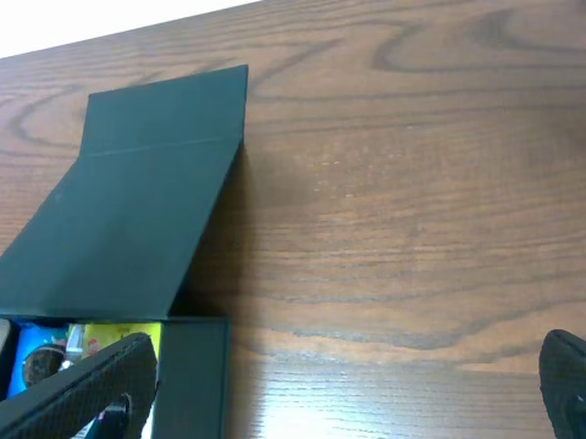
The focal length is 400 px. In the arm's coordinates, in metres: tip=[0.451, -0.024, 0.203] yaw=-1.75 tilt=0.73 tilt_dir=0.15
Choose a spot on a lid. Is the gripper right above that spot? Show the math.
Lid: pixel (94, 261)
Where the gripper would land: (422, 335)
Gap right in the picture ≈ -0.250 m
Gap up in the picture ≈ 0.054 m
Picture right, in the arm's axes = (cos(yaw), sin(yaw)) = (cos(-1.75), sin(-1.75)) = (-0.178, -0.984)
Picture up, in the arm's axes = (-sin(yaw), cos(yaw)) = (0.984, -0.178)
Move = gap right * picture right + gap up * picture up = -0.250 * (-0.178, -0.984) + 0.054 * (0.984, -0.178) = (0.098, 0.236) m
Goal = tip + move = (0.451, -0.024) + (0.098, 0.236) = (0.549, 0.212) m
Distance to move = sqrt(0.098^2 + 0.236^2) = 0.256 m
Lined up (within 0.02 m)? 0.256 >= 0.02, so no
